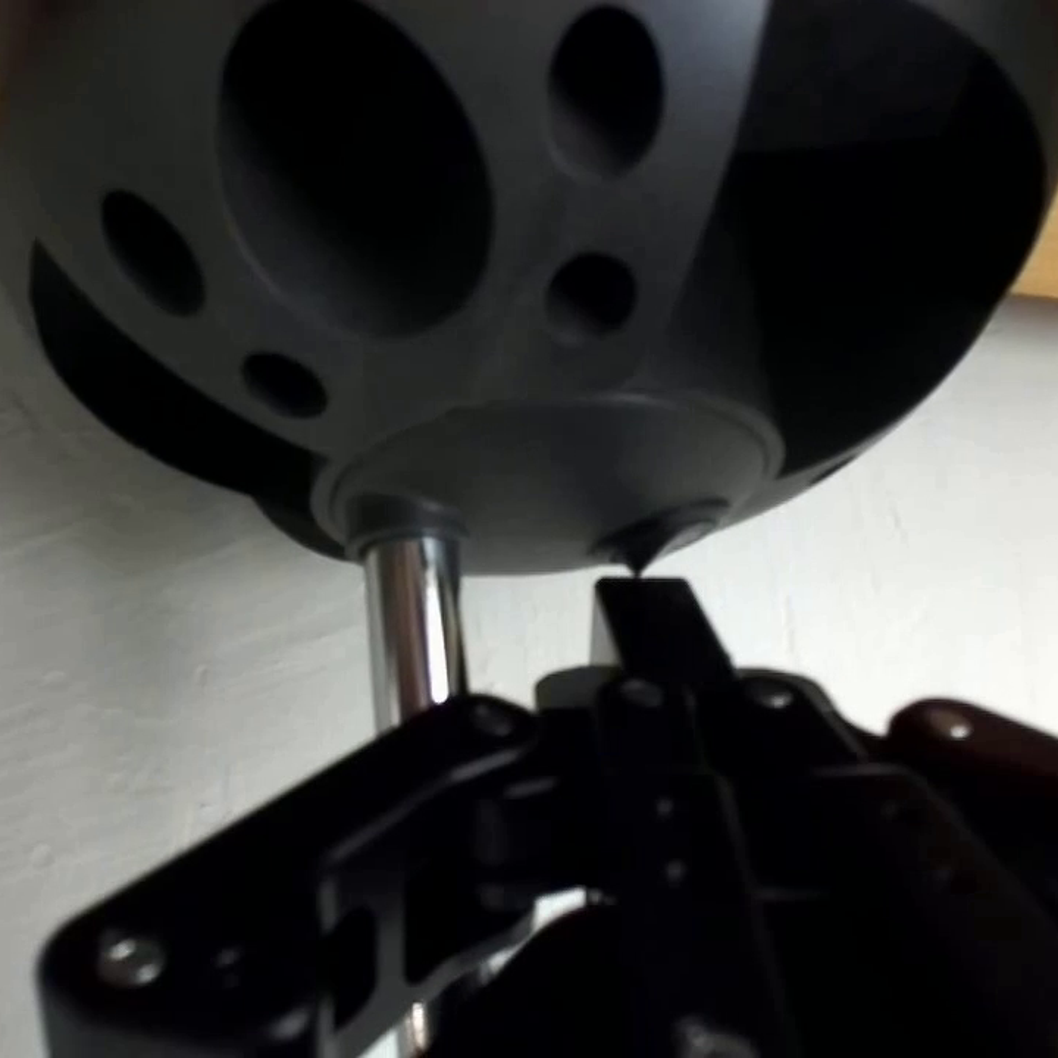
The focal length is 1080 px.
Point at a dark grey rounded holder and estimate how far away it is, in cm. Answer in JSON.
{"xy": [515, 274], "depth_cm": 11.9}
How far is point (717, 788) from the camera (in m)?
0.10
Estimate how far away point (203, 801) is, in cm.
22.0
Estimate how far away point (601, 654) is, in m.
0.15
